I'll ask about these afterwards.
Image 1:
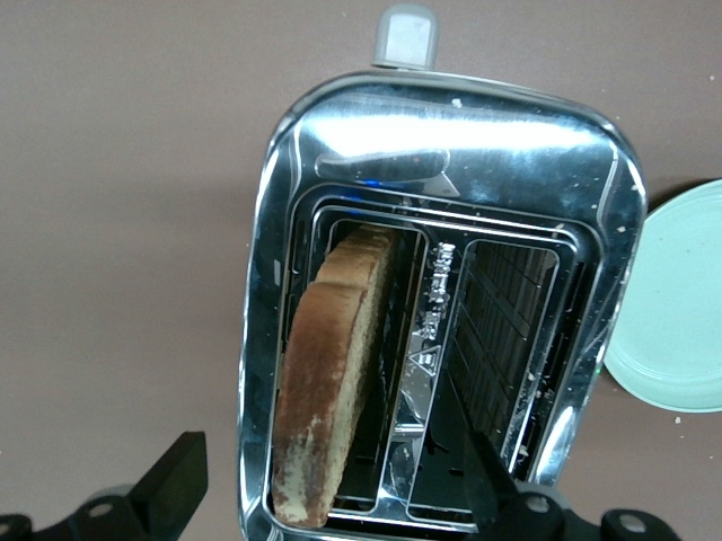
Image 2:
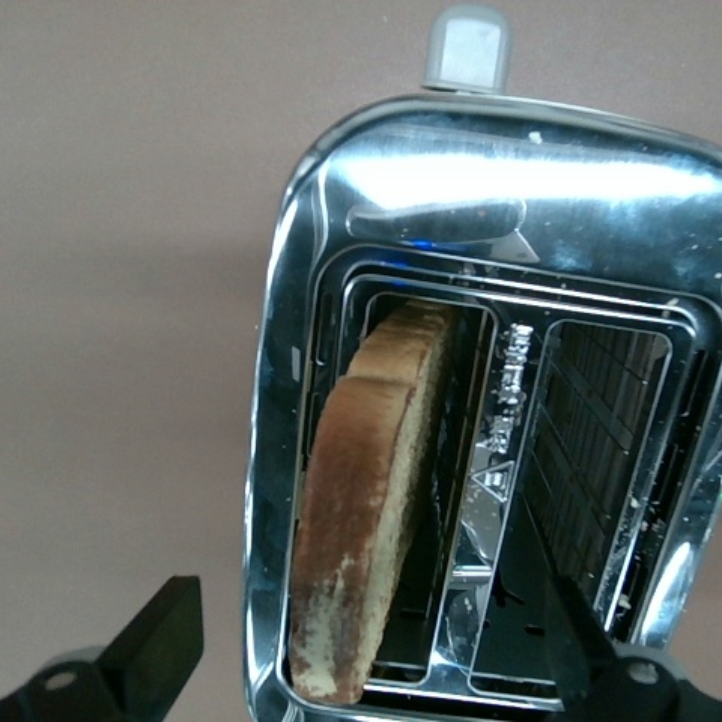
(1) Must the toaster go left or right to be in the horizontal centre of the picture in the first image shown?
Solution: left
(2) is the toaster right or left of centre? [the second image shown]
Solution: right
